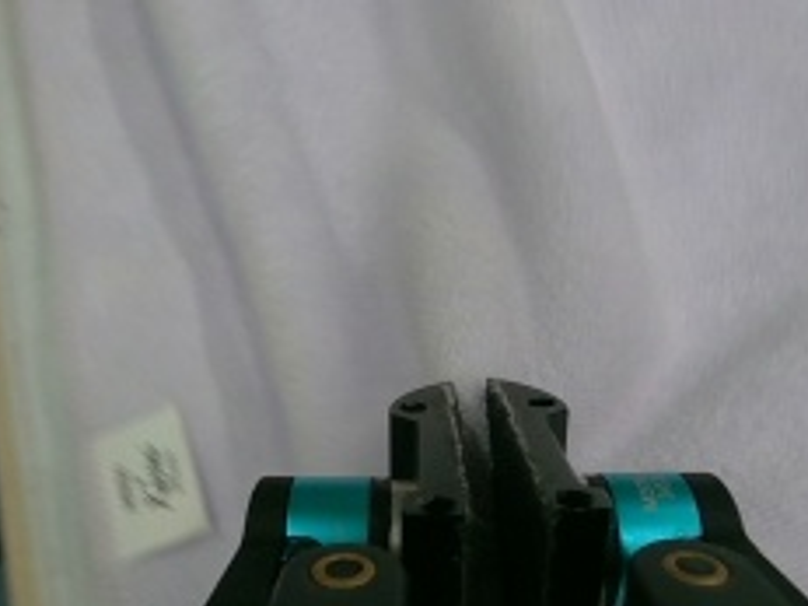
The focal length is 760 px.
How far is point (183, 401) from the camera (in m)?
0.17
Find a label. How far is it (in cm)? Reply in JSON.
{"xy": [148, 478], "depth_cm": 15.8}
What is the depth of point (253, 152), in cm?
19.6
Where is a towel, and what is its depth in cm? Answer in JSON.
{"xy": [736, 264], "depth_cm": 16.8}
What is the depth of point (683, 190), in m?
0.18
